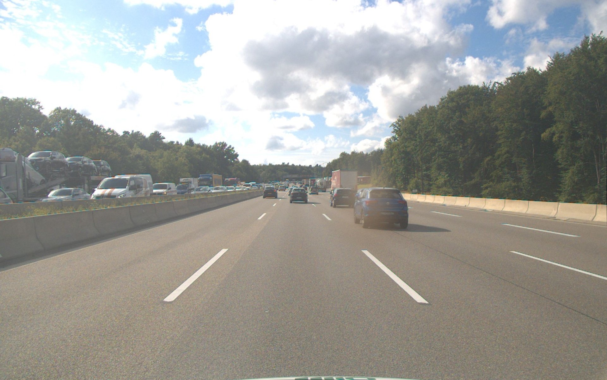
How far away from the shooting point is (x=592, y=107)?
7301 cm

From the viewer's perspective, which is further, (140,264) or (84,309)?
(140,264)

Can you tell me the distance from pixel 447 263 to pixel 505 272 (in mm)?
1267

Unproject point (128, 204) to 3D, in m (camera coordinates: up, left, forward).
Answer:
(-0.73, 8.08, 22.92)

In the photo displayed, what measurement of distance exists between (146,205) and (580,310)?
1788cm

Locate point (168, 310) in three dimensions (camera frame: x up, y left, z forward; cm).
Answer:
(-147, 176, 641)

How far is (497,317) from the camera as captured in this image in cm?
617

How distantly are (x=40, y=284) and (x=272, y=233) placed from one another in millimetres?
9787

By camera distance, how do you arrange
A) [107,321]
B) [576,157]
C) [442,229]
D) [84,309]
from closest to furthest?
[107,321] < [84,309] < [442,229] < [576,157]

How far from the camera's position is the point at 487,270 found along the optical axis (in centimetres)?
957

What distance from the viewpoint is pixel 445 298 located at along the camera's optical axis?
23.7ft

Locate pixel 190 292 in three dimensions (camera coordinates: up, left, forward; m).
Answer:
(-1.47, 1.72, 7.47)

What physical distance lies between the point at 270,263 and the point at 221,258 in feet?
4.56

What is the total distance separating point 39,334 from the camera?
5.37 m

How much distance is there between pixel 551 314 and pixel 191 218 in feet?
69.8

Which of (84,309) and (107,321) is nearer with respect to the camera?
(107,321)

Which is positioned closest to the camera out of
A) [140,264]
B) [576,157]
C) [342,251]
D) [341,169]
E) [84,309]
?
[84,309]

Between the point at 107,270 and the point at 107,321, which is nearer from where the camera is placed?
the point at 107,321

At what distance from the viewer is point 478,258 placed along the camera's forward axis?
1136cm

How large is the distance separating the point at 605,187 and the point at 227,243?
7076 centimetres

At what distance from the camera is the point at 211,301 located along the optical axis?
6947 millimetres

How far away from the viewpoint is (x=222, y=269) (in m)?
9.70

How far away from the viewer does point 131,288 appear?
7.83 m
